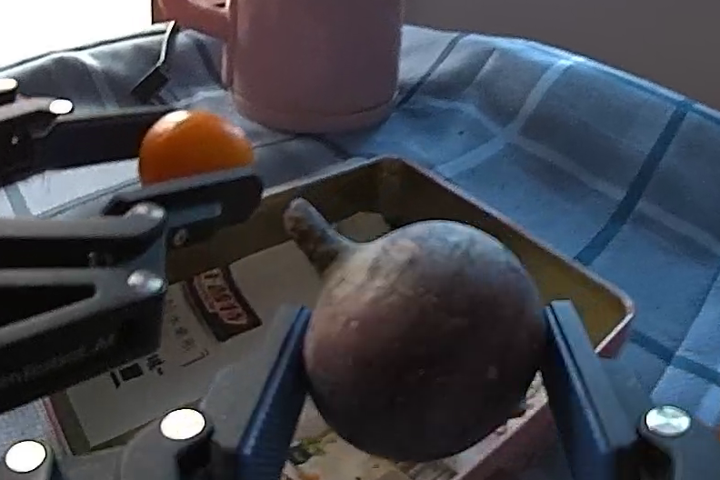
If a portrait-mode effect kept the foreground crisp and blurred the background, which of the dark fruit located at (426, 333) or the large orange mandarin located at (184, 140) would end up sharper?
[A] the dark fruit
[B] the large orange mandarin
A
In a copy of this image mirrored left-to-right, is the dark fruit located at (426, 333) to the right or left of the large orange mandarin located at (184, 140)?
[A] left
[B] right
A
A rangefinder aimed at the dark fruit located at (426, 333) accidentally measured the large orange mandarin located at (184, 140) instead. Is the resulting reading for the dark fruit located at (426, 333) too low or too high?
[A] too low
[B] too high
B
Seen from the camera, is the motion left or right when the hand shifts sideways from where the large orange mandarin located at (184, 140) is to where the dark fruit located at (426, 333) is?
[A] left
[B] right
B
